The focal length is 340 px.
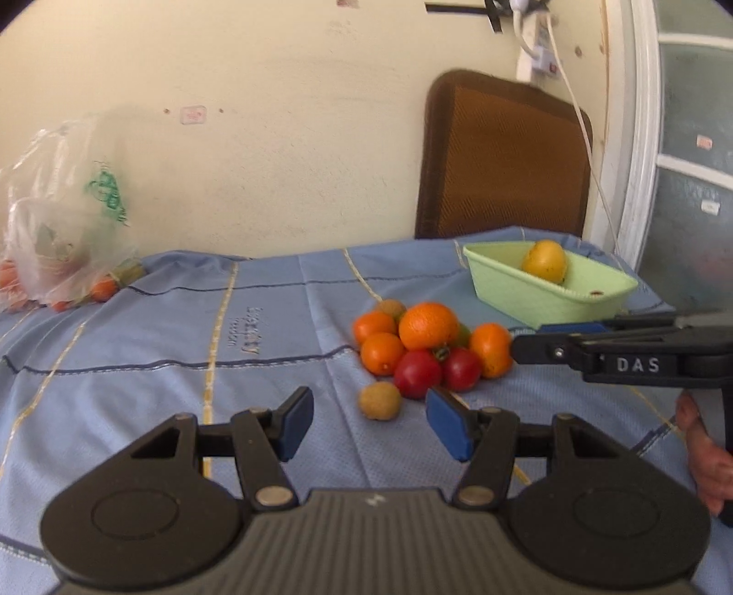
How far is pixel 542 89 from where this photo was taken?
41.9cm

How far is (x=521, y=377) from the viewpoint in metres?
0.228

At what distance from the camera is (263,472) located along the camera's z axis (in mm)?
67

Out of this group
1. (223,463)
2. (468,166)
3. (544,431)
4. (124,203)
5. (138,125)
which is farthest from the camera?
(468,166)

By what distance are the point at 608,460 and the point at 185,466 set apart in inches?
3.86

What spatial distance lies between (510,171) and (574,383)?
39.3 cm

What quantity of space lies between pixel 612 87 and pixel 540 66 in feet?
0.931

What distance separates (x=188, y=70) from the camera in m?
0.306

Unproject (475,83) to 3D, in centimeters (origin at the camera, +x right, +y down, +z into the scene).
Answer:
(14.4, -33.4, 39.3)

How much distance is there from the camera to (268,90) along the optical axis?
355mm

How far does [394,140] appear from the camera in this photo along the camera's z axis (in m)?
0.436

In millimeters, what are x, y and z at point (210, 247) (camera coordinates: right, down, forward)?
(-230, -94, 432)

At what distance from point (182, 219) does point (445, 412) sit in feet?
1.436

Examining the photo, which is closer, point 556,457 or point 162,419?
point 556,457

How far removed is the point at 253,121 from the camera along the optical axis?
37.1cm

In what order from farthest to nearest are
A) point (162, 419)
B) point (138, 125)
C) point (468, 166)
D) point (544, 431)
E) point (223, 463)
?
point (468, 166) → point (138, 125) → point (162, 419) → point (223, 463) → point (544, 431)

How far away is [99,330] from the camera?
246mm

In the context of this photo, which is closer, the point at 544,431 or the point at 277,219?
the point at 544,431

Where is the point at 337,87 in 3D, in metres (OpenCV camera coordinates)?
(-0.050, -0.302, 0.379)

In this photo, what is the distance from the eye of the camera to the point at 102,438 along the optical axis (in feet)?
0.471

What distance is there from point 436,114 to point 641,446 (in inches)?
17.59

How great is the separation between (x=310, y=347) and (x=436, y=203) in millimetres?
324
